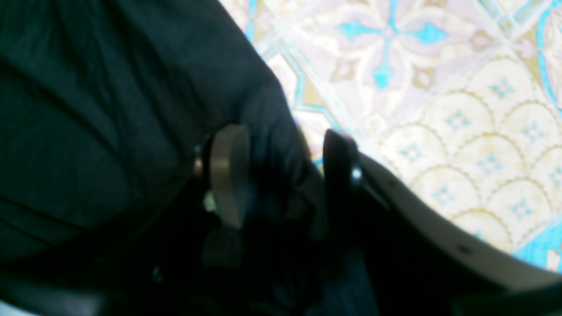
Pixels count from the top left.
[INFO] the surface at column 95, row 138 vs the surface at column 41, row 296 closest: the surface at column 41, row 296
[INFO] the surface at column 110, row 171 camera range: 149 millimetres
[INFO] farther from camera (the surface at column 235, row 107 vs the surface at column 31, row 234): the surface at column 31, row 234
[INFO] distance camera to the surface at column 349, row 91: 137 millimetres
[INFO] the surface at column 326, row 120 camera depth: 139 millimetres
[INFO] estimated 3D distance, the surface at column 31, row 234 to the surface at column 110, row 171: 70 millimetres
